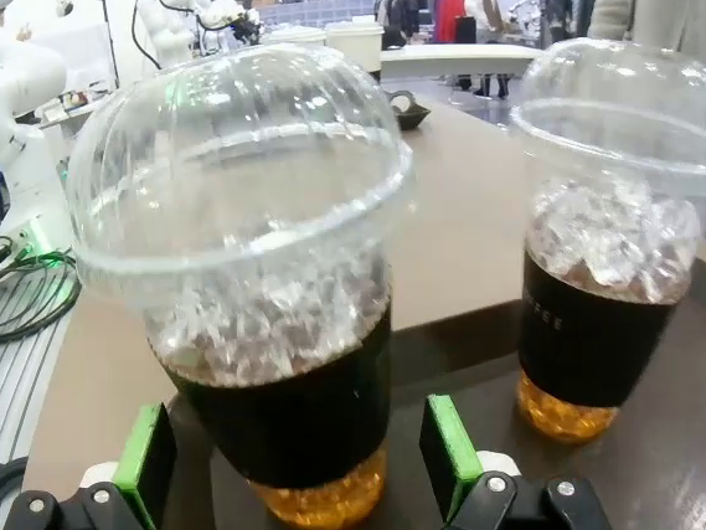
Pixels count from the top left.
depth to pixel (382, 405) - 137mm.
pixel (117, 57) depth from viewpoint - 2212mm.
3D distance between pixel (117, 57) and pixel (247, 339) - 2815mm.
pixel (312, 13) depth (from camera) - 5856mm.
